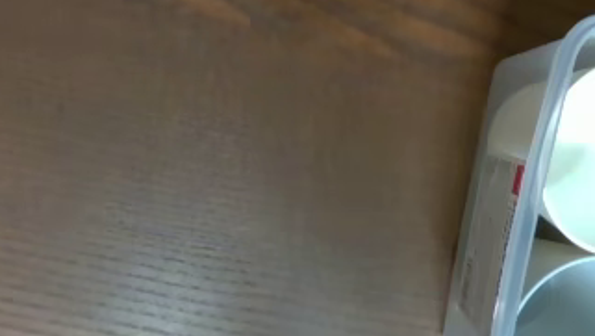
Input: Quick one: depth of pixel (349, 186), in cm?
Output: 30.9 centimetres
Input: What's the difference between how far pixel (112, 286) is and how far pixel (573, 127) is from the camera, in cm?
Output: 7.6 centimetres
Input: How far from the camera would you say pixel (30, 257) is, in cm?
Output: 30.5 centimetres
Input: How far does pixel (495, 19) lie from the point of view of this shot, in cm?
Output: 30.2 centimetres
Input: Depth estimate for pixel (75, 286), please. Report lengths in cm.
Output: 30.8 centimetres
